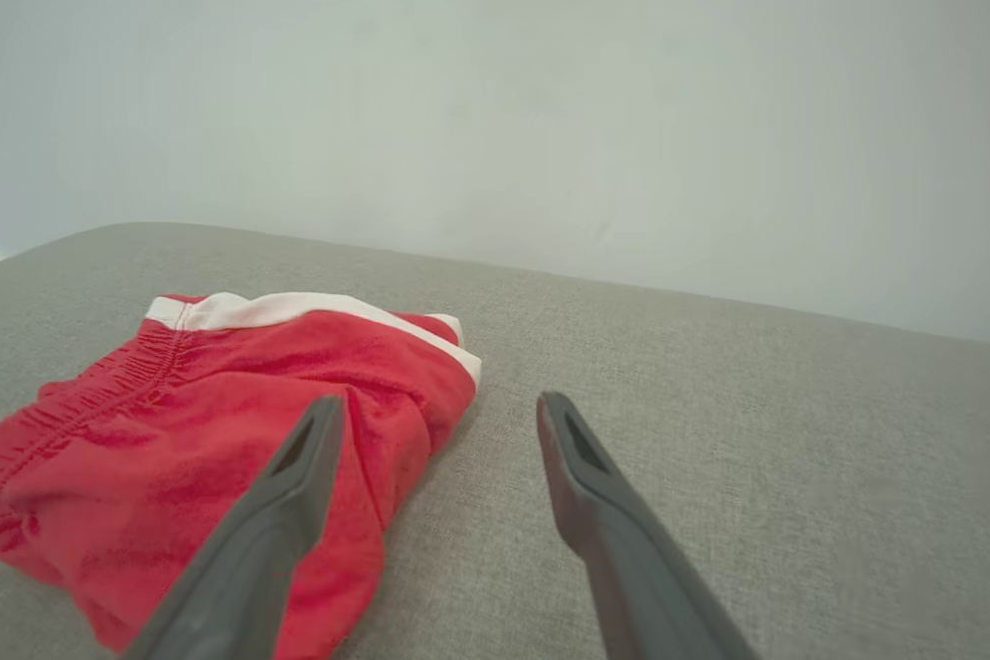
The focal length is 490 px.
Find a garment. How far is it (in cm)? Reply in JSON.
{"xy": [118, 465], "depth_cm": 14.8}
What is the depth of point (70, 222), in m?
0.79
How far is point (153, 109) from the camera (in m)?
0.64
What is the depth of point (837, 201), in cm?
43.1
